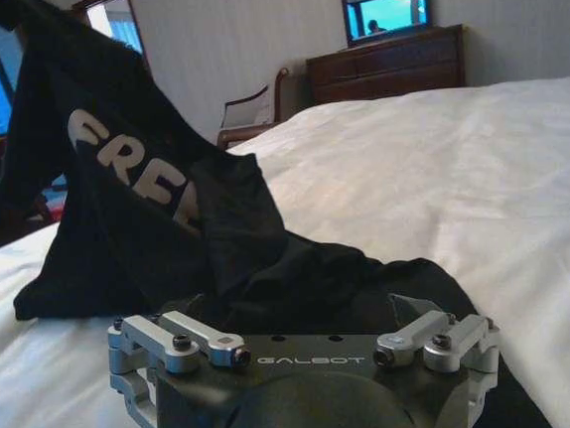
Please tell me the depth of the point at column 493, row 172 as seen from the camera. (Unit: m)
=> 0.512
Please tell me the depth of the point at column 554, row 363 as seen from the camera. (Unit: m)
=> 0.220
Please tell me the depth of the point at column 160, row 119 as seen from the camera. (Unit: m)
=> 0.380
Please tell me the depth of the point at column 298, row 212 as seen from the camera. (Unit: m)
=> 0.529
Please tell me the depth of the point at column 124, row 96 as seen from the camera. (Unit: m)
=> 0.364
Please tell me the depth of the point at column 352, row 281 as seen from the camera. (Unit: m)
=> 0.309
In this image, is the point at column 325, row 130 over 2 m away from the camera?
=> no
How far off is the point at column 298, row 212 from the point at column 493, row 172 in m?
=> 0.261
